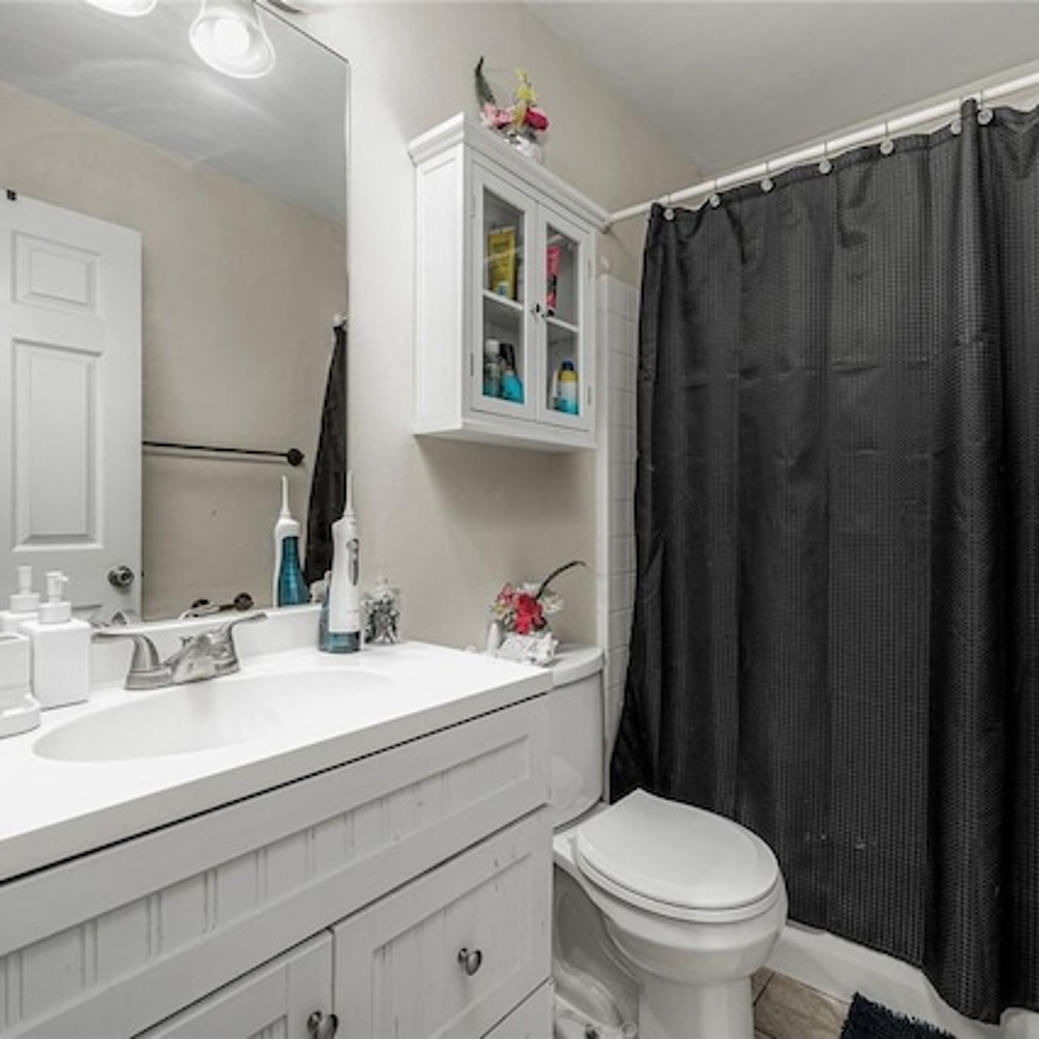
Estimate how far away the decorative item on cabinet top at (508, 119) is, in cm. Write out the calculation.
Opposite edges: (473, 75), (548, 131)
Physical size ~ 21.2 cm
Apparent size = sqrt((548 - 473)**2 + (131 - 75)**2) = 94 px
Focal length ~ 620 px
Distance from the camera = focal length * physical size / apparent size = 620 * 21.2 / 94 = 139.8 cm
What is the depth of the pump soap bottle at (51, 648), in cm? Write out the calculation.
Opposite edges: (47, 573), (72, 705)
Physical size ~ 17.3 cm
Apparent size = sqrt((72 - 47)**2 + (705 - 573)**2) = 134 px
Distance from the camera = focal length * physical size / apparent size = 620 * 17.3 / 134 = 80.0 cm
